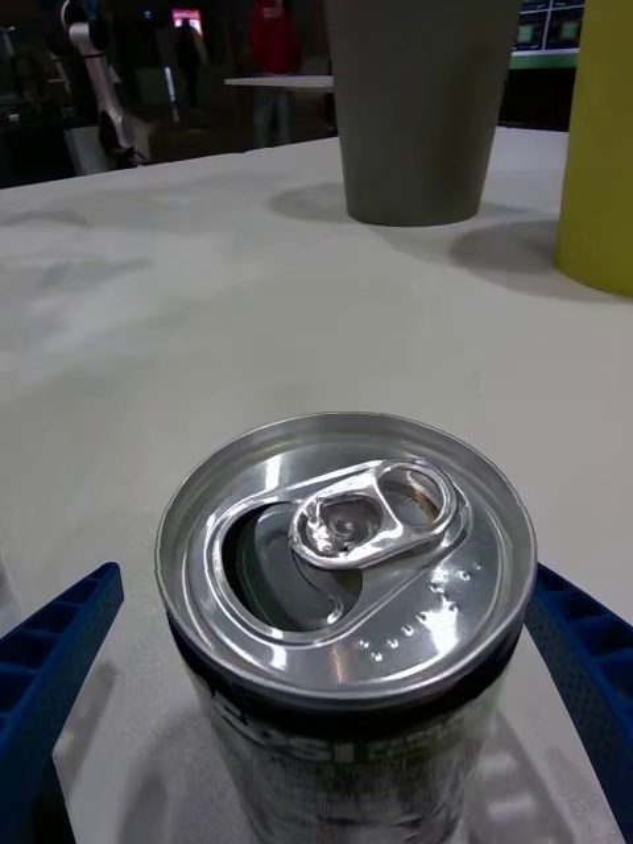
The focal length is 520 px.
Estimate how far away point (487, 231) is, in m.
0.531
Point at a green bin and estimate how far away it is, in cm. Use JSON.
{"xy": [599, 145], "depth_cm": 35.8}
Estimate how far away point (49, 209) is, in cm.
73.1
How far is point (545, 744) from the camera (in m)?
0.141
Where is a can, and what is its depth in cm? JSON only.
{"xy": [346, 599], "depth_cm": 6.6}
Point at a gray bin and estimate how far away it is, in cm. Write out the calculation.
Location: (420, 107)
Edge pixels: (336, 113), (499, 113)
Size in the image = 499 − 336 = 163 px
Real size ≈ 16.6 cm
Distance = focal length × real size / size in the image = 520 × 16.6 / 163 = 53.0 cm
